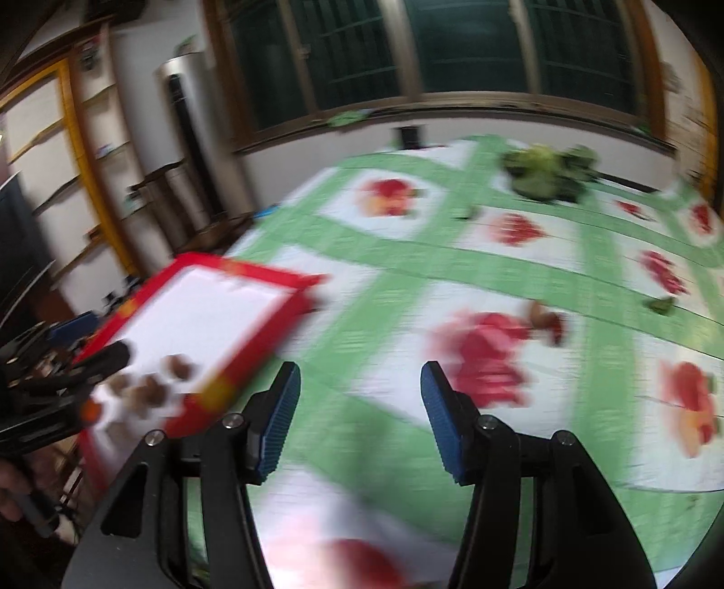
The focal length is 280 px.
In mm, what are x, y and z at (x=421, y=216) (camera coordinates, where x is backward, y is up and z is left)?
(-353, 109, -84)

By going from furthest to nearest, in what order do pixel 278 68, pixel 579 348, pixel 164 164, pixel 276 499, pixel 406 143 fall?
pixel 164 164
pixel 278 68
pixel 406 143
pixel 579 348
pixel 276 499

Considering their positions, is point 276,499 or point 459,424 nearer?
point 459,424

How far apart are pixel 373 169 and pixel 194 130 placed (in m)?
1.58

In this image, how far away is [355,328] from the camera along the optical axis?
0.23 meters

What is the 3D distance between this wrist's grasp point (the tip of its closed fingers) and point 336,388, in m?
0.06

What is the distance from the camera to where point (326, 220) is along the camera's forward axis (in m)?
0.36

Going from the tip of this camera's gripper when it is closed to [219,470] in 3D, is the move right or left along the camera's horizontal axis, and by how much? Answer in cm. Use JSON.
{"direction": "left", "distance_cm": 3.6}

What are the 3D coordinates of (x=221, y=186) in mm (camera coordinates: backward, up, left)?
(-1567, 740, 899)

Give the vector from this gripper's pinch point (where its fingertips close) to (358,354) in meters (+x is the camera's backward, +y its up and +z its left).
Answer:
(-0.075, -0.005, 0.001)

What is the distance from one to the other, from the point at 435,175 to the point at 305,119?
1.49m

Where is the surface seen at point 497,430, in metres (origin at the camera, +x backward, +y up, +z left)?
(-0.068, -0.038, -0.041)

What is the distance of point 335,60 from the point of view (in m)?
1.21

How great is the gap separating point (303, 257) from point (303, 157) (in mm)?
1488

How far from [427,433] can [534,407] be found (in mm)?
70

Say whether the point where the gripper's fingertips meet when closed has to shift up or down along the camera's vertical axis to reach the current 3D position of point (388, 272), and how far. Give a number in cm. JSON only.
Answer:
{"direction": "up", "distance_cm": 6.3}

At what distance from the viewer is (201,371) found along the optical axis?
20.4 centimetres

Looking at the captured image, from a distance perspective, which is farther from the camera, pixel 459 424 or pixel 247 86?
pixel 247 86

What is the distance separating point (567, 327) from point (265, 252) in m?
0.35

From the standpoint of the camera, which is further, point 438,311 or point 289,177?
point 289,177

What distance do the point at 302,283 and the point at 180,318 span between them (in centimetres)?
16.7

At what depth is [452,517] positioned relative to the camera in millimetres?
103

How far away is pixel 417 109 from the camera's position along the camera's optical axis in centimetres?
107.3

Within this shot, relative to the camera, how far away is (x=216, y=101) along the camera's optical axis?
1.31 m

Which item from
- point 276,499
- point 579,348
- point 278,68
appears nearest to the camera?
point 276,499

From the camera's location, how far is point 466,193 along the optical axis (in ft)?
1.23

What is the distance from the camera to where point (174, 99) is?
3.619ft
